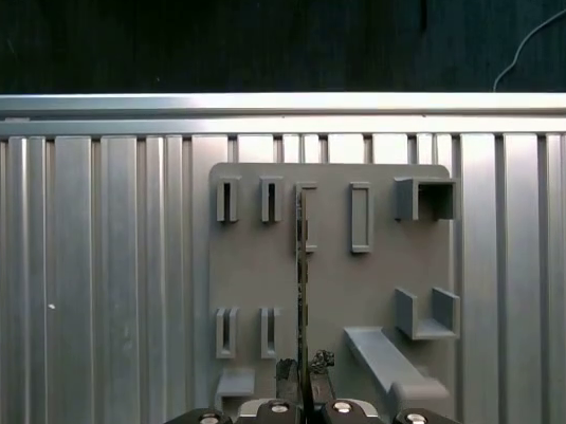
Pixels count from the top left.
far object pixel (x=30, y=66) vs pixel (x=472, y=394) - Pixel (x=30, y=66).
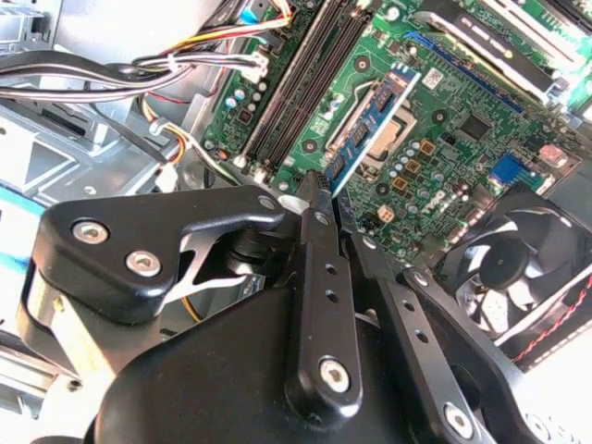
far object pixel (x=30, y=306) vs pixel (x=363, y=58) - Pixel (x=363, y=58).
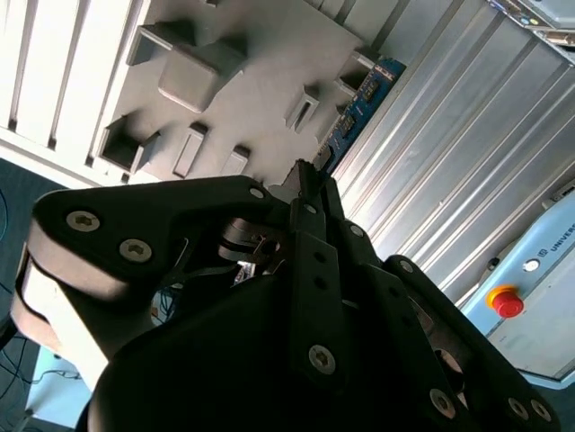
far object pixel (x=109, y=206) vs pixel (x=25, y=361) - Pixel (x=25, y=361).
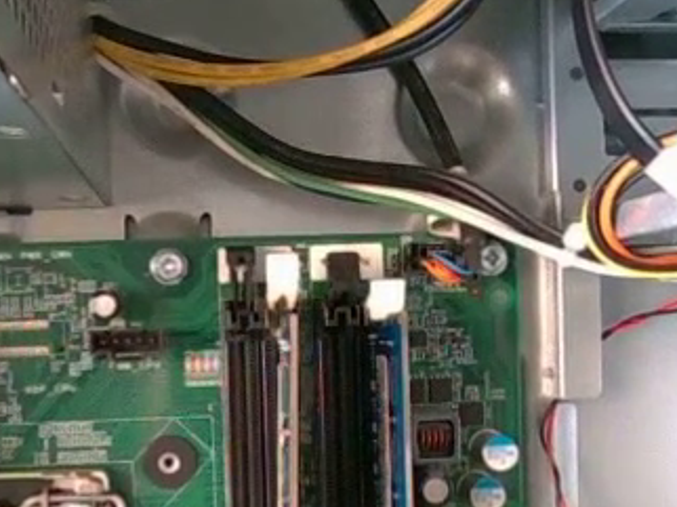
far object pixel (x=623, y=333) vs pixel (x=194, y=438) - Pixel (x=623, y=333).
